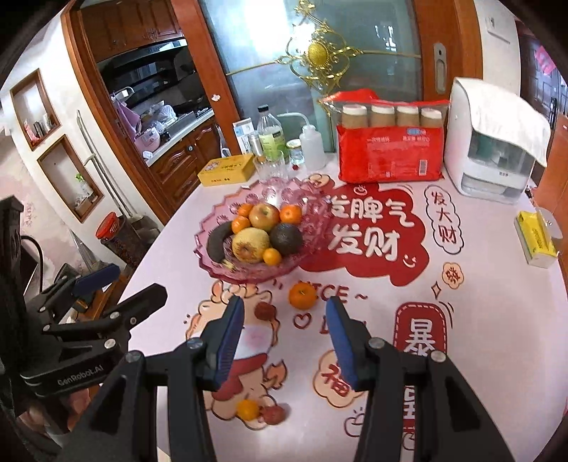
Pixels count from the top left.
Of point 273,238 and point 251,200, the more distant from the viewpoint is point 251,200.
By my estimate, point 209,237 is 41 centimetres from the camera.
The distance from the camera to point 450,146 is 39 centimetres.
In camera coordinates, point 193,154 has a depth of 152 centimetres.
Point 191,81 is at a depth of 159 centimetres.
The range from the camera to point 282,311 is 36 centimetres.
